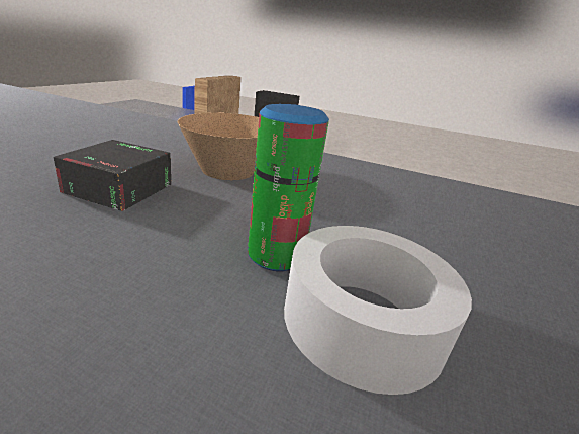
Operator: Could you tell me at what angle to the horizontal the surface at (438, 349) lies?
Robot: 89 degrees
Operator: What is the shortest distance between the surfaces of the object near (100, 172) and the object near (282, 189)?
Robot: 6 inches
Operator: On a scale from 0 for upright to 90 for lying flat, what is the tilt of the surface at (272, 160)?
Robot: 0 degrees
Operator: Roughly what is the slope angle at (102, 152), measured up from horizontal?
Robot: 0 degrees
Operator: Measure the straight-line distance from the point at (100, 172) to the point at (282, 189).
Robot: 8 inches
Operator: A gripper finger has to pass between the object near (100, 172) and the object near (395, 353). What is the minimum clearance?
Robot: 8 inches
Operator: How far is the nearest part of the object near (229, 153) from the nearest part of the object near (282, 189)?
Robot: 5 inches
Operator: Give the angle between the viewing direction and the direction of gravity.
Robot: 62 degrees
